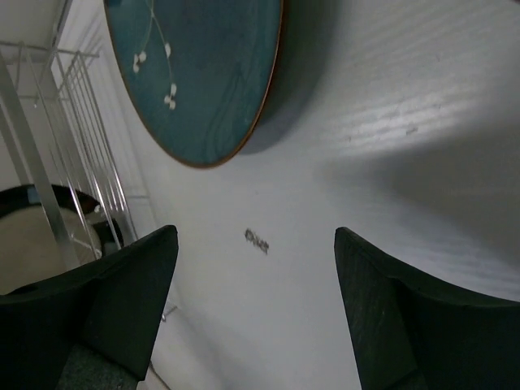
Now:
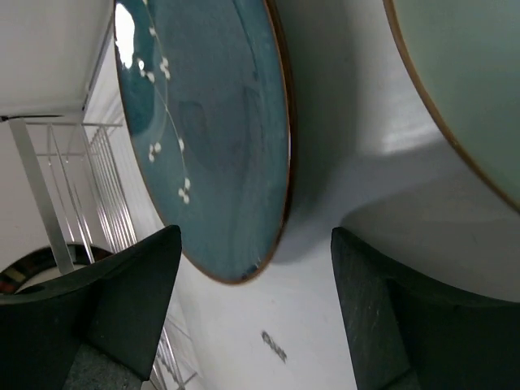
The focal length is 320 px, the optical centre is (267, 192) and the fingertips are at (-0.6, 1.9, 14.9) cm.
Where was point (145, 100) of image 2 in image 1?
[129, 7]
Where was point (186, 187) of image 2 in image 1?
[172, 93]
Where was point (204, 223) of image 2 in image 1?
[190, 124]
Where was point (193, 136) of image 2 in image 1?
[181, 38]
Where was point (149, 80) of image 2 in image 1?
out of view
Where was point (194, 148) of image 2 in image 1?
[181, 49]
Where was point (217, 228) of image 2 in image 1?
[204, 124]
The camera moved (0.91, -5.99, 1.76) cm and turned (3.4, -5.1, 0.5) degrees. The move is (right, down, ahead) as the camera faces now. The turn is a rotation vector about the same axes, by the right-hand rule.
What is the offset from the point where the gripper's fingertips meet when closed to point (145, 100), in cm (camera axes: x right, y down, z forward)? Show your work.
In image 1: (129, 7)
Lens distortion: small
Without the rotation = (129, 7) rotated by (-3.4, 5.1, -0.5) degrees = (164, 38)
Shift in y = 38 − 100 = -62 px
Pixels from centre = 38 − 192 = -154 px
Depth = (focal length × move down − pixels from centre × move ahead) ÷ shift = (320 × (-5.99) − (-154) × 1.76) ÷ (-62) = (-1916.8 − (-271.04)) ÷ (-62) = -1645.76 ÷ (-62) = 26.5 cm
Right of the camera = (x − centre x) × depth ÷ focal length = (145 − 267) × 26.5 ÷ 320 = -10.1 cm
Down from the camera = (y − centre y) × depth ÷ focal length = (100 − 192) × 26.5 ÷ 320 = -7.6 cm
From the fingertips = (right, down, depth) − fingertips = (-10.1, -7.6, 26.5) − (-0.6, 1.9, 14.9) = (-9.5, -9.5, 11.6) cm
Between the fingers? no
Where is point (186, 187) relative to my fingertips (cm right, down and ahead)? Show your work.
In image 1: (172, 93)
Lens distortion: small
Without the rotation = (172, 93) rotated by (-3.4, 5.1, -0.5) degrees = (203, 116)
Shift in y = 116 − 187 = -71 px
Pixels from centre = 116 − 192 = -76 px
Depth = (focal length × move down − pixels from centre × move ahead) ÷ shift = (320 × (-5.99) − (-76) × 1.76) ÷ (-71) = (-1916.8 − (-133.76)) ÷ (-71) = -1783.04 ÷ (-71) = 25.1 cm
Right of the camera = (x − centre x) × depth ÷ focal length = (186 − 267) × 25.1 ÷ 320 = -6.4 cm
Down from the camera = (y − centre y) × depth ÷ focal length = (187 − 192) × 25.1 ÷ 320 = -0.4 cm
From the fingertips = (right, down, depth) − fingertips = (-6.4, -0.4, 25.1) − (-0.6, 1.9, 14.9) = (-5.8, -2.3, 10.2) cm
Between the fingers? no
